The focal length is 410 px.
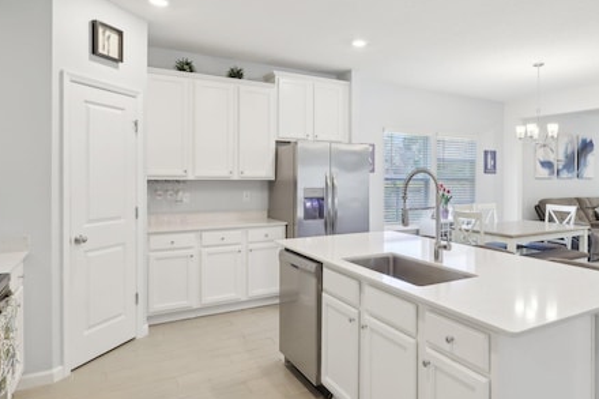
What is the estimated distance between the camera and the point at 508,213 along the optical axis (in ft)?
22.2

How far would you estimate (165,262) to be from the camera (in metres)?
4.01

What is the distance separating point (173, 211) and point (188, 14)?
6.51ft

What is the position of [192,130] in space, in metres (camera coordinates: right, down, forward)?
(-1.04, -0.70, 4.24)

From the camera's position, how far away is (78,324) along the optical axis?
3179 millimetres

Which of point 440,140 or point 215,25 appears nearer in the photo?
point 215,25

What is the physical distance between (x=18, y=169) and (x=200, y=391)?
72.0 inches

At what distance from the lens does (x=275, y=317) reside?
4.16m

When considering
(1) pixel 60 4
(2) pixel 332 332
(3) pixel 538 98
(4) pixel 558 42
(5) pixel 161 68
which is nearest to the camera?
(2) pixel 332 332

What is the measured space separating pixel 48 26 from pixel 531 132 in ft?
16.5

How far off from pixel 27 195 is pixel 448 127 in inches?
211

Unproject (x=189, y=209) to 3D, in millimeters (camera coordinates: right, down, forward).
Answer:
(-1131, 87, 4569)

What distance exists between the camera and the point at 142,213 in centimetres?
368

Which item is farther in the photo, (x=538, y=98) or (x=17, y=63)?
(x=538, y=98)

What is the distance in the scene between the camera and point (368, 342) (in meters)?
2.07

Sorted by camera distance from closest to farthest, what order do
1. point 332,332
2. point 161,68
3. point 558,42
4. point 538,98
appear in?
point 332,332 → point 558,42 → point 161,68 → point 538,98

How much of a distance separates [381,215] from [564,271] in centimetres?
369

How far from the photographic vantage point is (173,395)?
2783 mm

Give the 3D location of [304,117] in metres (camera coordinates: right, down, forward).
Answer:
(0.07, -0.95, 4.73)

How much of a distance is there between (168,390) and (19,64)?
7.48 feet

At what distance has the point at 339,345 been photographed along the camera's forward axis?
2.33 m

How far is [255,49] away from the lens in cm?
431

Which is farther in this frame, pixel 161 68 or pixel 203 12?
pixel 161 68
